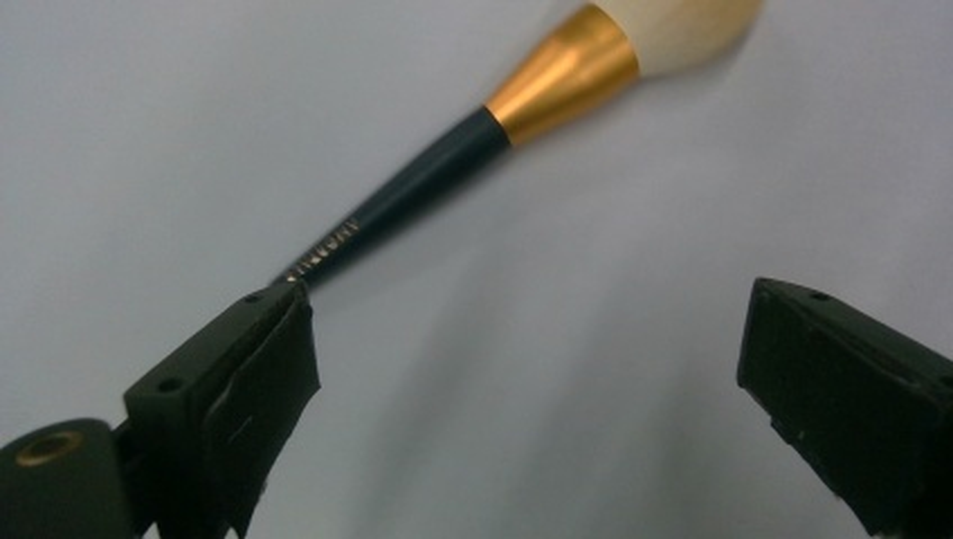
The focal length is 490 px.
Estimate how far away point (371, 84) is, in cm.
17.6
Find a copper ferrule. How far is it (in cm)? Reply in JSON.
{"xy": [581, 66], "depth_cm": 15.0}
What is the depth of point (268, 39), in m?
0.182
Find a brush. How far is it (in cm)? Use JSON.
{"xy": [623, 41], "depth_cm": 14.6}
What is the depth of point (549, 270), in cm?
16.3
